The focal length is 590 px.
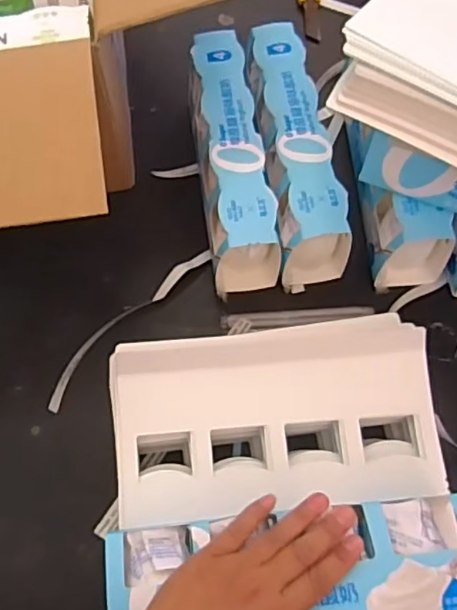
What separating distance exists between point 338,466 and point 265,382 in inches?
3.64

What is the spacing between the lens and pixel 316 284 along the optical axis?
2.073 feet

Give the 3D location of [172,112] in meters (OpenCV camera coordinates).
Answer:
(-0.070, -0.237, 0.734)

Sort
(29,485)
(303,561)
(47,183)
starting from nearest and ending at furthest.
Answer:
(303,561)
(47,183)
(29,485)

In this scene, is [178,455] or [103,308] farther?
[103,308]

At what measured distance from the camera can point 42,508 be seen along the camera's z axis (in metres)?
0.543

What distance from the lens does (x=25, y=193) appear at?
1.576 ft

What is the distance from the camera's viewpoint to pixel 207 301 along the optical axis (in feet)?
2.034

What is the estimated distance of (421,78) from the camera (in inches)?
17.82

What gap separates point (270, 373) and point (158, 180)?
281 mm

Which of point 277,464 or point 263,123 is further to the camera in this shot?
point 263,123

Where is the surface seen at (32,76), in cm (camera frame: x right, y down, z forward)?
(-16.6, -19.3, 50.0)

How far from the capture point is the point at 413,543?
43.1 centimetres

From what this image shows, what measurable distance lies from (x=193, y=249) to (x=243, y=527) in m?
0.311

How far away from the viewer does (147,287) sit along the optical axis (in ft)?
2.079

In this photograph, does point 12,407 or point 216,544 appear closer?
point 216,544

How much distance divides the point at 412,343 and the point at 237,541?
22.9cm

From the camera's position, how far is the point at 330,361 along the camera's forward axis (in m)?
0.525

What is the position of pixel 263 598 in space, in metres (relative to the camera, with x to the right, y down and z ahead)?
(0.023, 0.194, 0.390)

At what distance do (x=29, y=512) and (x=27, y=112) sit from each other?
14.22 inches

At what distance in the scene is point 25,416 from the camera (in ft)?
1.895

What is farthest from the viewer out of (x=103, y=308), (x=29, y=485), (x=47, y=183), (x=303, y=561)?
(x=103, y=308)

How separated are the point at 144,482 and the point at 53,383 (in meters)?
0.157
